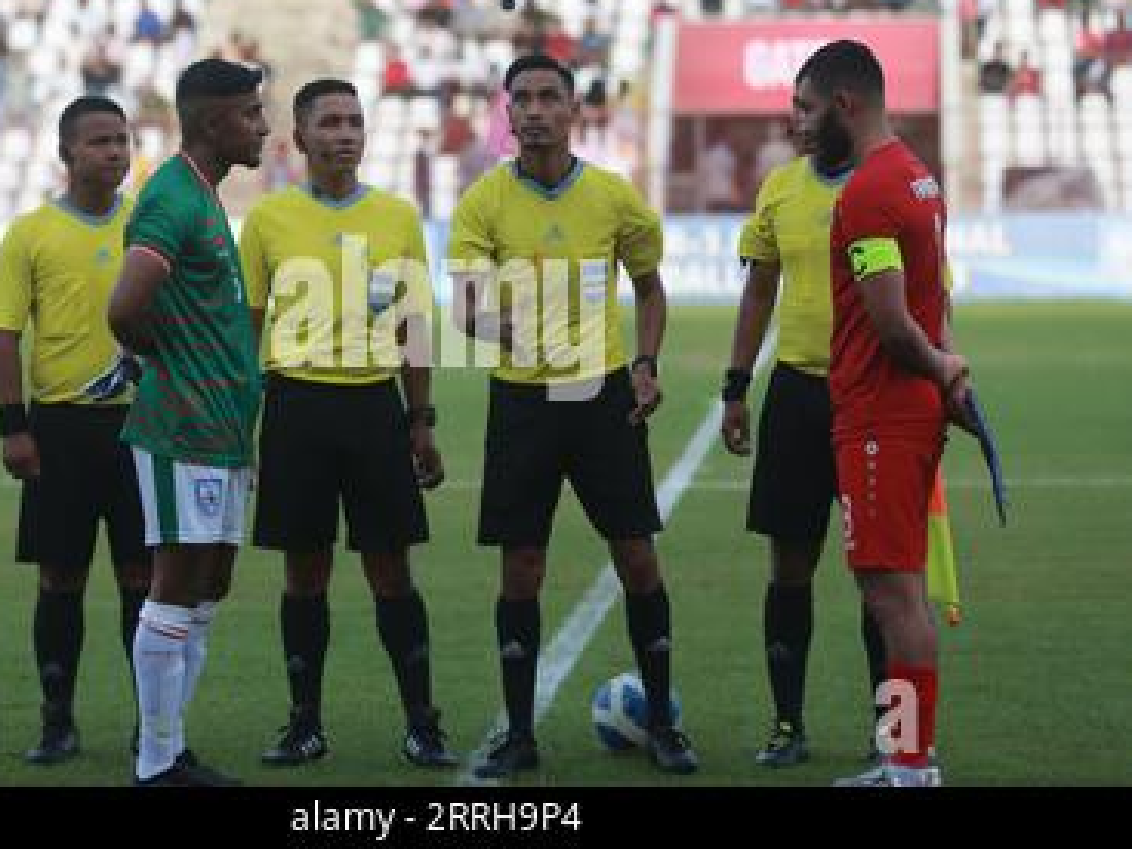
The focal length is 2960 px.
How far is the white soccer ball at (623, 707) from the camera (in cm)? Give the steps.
Edge pixels: (620, 673), (620, 752)
Actual span ≈ 26.4 cm
Span in pixels = 752 − 673 = 79 px
Depth = focal length × actual span ÷ span in pixels = 2960 × 26.4 ÷ 79 = 989.2 cm
